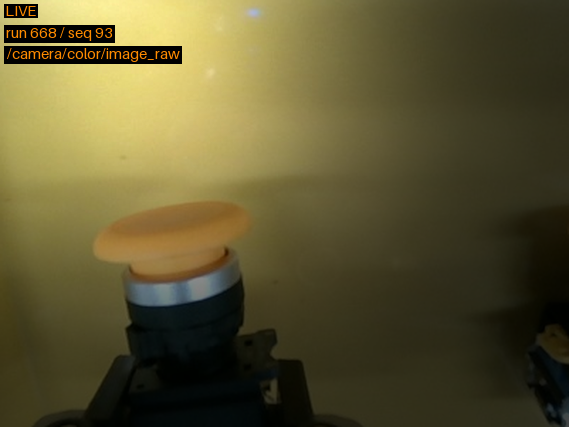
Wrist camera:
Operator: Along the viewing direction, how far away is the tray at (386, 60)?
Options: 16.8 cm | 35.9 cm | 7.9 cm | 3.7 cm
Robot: 16.8 cm
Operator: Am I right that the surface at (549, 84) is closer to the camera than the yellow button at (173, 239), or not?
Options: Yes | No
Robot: No
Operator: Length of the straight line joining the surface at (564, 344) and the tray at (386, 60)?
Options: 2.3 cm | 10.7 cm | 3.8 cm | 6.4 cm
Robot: 10.7 cm
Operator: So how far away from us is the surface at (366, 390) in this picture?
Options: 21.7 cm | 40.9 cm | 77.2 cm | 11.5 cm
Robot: 21.7 cm
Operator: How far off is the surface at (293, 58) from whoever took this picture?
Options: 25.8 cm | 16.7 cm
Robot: 16.7 cm
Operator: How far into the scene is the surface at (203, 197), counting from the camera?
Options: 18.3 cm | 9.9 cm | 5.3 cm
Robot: 18.3 cm
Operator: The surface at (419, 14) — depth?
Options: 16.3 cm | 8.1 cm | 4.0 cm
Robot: 16.3 cm
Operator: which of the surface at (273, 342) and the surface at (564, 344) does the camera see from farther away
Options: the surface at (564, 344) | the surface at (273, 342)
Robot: the surface at (564, 344)
